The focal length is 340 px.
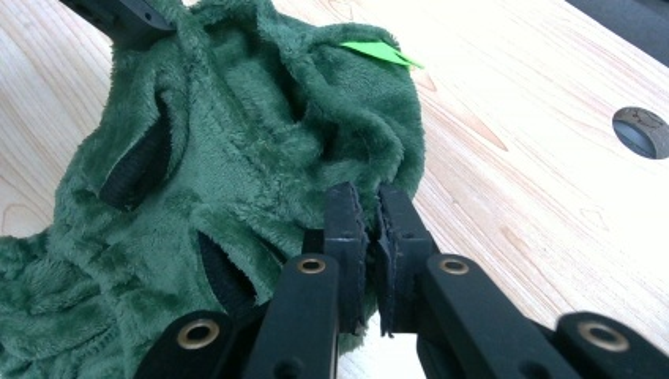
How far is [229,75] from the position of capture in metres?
0.142

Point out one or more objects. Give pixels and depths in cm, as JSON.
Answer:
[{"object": "bright green tag", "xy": [381, 52], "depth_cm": 13.7}]

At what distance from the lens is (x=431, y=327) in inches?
2.73

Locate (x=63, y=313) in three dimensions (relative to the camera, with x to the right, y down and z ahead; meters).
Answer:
(-0.119, 0.055, 0.149)

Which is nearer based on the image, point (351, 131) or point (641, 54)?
point (351, 131)

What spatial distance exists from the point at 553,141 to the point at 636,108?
0.092 metres

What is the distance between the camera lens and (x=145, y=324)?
128 millimetres

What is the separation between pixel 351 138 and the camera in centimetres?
12.7

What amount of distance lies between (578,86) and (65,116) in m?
0.402

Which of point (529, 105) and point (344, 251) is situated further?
point (529, 105)

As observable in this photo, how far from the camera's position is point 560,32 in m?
0.315

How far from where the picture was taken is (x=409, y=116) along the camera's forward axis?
0.442 ft

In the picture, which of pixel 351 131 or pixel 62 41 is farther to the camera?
pixel 62 41

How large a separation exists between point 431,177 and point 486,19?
0.590ft

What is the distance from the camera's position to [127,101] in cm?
12.3

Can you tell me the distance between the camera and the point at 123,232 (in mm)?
140

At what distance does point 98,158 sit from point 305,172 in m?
0.075

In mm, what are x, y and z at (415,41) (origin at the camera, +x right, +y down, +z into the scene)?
(71, -127, 295)
